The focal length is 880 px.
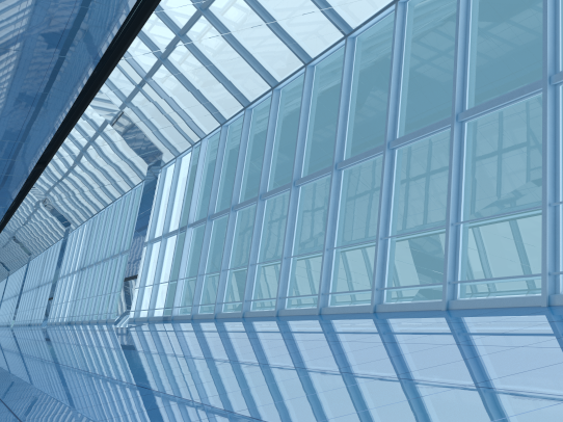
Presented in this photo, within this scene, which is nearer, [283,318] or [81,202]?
[283,318]

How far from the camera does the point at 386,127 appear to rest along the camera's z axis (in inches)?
523

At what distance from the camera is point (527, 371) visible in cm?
519

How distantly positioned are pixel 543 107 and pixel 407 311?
3582mm

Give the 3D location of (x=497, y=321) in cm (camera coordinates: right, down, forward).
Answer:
(194, 95, 842)

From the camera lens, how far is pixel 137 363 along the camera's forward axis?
1090 cm

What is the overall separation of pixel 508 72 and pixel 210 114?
2755cm

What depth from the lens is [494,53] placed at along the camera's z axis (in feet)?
144

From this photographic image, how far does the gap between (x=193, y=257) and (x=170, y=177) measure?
49.4 feet

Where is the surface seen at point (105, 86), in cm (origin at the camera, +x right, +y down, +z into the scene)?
(-253, -175, 1276)

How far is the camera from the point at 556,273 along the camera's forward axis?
909 cm

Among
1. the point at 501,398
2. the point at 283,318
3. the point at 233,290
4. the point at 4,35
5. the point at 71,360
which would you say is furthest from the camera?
the point at 233,290

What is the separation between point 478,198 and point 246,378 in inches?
1342

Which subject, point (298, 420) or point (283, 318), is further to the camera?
point (283, 318)

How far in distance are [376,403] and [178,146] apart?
65.1 feet

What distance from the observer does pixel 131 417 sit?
20.4 feet

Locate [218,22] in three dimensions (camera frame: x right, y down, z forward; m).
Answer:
(-0.81, -2.32, 10.98)

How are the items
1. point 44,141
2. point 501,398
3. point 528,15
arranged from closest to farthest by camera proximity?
1. point 501,398
2. point 44,141
3. point 528,15

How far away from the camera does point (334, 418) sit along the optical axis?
4.78 m

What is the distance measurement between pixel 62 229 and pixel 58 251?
33.8 ft

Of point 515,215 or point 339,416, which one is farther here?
point 515,215

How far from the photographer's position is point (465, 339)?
291 inches

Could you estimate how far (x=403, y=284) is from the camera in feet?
118
